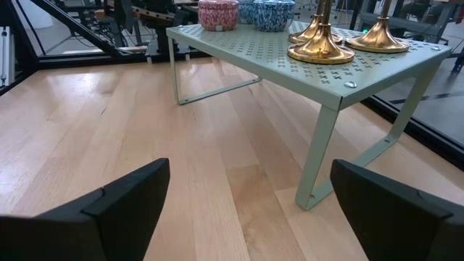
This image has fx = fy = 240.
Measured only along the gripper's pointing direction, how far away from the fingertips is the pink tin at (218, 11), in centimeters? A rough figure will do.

The pink tin at (218, 11) is 29 centimeters ahead.

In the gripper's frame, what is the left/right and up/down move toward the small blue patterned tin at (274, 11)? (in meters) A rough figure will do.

The alignment correction needed for the small blue patterned tin at (274, 11) in the end effector's frame is 0.05 meters to the right and 0.10 meters up.

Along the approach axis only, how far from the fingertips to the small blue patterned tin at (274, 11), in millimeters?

288 millimeters forward.

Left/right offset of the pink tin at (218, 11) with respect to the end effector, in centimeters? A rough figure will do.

Roughly 3 centimeters to the left for the pink tin at (218, 11).

